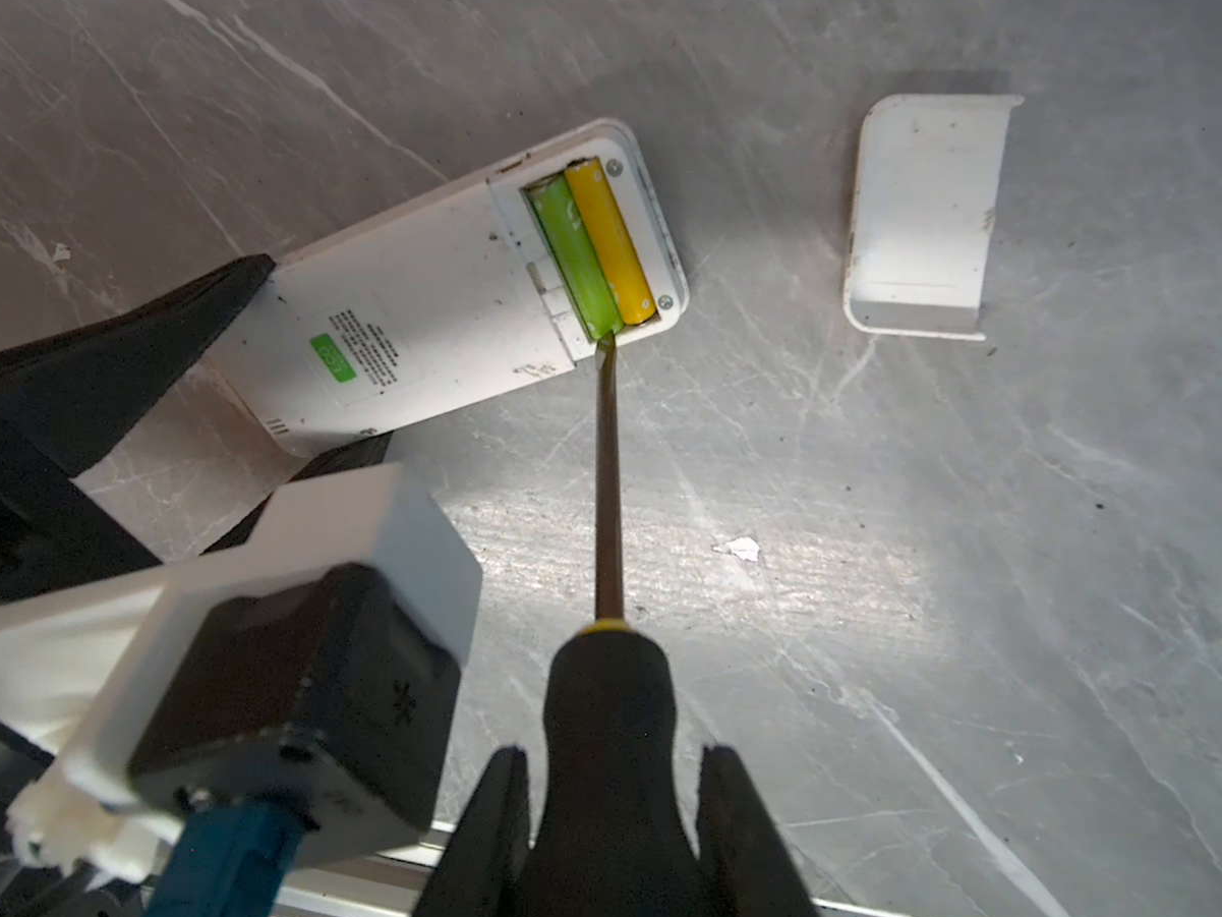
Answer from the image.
Hey, can you tell me if the white battery cover seen at 923,213 is narrower than 70 mm? True or false?
=> true
right or left: to end up in the horizontal centre of the frame, which way does the white battery cover seen at 923,213 move?
=> left
In relation to the white battery cover seen at 923,213, is the green battery seen at 577,266 right or left in the image?
=> left
